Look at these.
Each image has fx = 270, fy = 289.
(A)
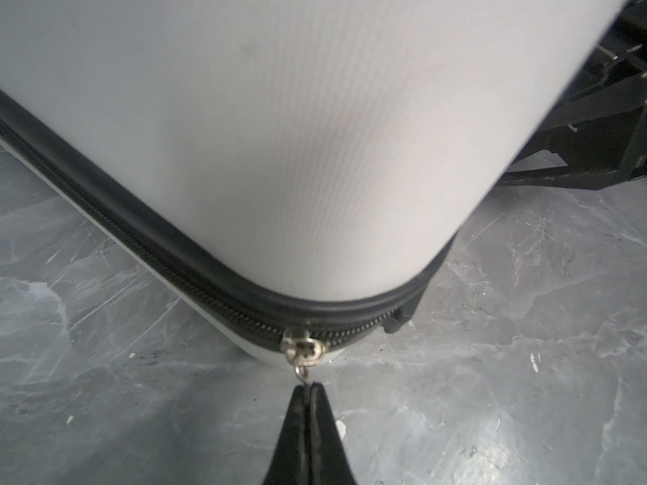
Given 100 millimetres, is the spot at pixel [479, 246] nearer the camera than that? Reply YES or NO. NO.
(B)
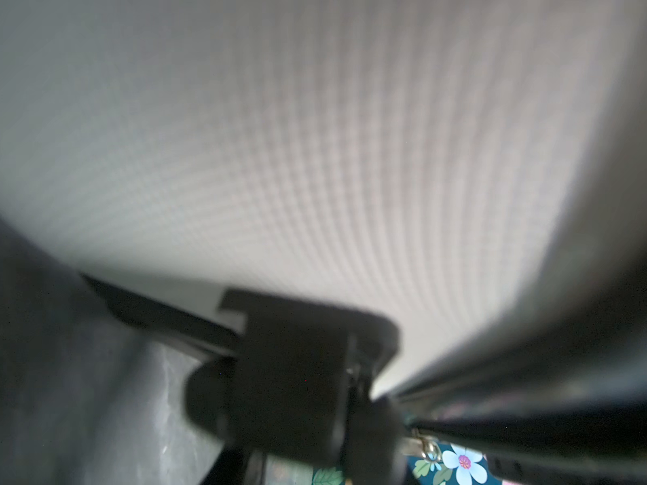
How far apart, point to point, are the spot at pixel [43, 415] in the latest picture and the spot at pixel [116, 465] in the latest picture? About 33 millimetres.
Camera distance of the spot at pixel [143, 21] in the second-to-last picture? About 45 millimetres.
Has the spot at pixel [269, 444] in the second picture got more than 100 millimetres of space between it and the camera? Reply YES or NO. NO.
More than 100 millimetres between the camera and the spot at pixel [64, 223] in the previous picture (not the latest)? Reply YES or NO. YES.
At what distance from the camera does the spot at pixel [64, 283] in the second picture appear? About 65 millimetres.
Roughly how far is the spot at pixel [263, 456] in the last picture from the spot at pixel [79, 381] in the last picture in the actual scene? About 53 millimetres.
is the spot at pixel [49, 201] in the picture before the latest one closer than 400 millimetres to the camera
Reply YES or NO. YES.
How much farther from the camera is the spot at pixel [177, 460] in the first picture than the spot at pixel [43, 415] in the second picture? 83 millimetres.
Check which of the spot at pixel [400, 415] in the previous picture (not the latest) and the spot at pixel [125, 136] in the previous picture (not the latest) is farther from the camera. The spot at pixel [400, 415] in the previous picture (not the latest).
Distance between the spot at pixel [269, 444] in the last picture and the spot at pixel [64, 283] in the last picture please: About 63 millimetres.
